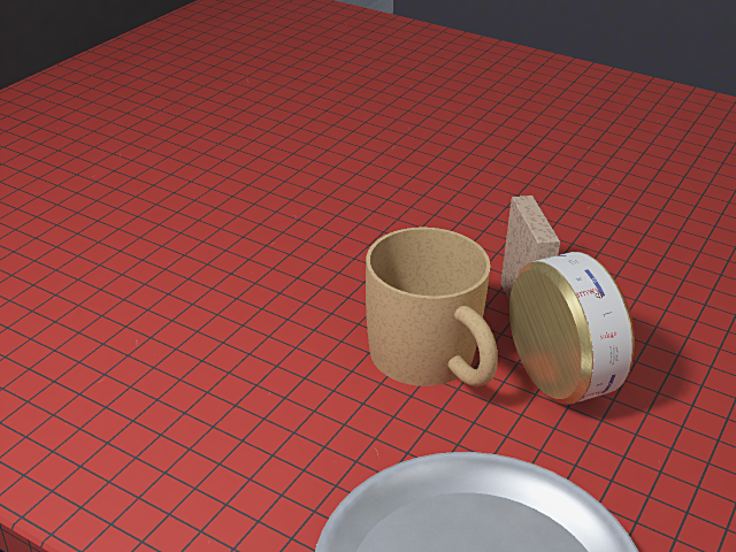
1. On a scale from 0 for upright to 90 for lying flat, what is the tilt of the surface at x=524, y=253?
Approx. 0°.
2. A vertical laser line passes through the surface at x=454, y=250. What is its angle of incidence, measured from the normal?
Approx. 89°.
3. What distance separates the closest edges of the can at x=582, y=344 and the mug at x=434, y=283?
Approx. 15 millimeters.
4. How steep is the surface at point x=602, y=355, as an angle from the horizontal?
Approx. 73°.
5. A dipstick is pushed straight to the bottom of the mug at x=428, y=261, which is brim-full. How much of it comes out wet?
Approx. 62 millimeters.
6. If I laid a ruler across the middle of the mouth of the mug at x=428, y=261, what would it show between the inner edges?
Approx. 69 millimeters.
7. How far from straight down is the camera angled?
Approx. 54°.
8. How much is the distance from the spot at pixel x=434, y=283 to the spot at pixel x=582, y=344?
Approx. 126 millimeters.
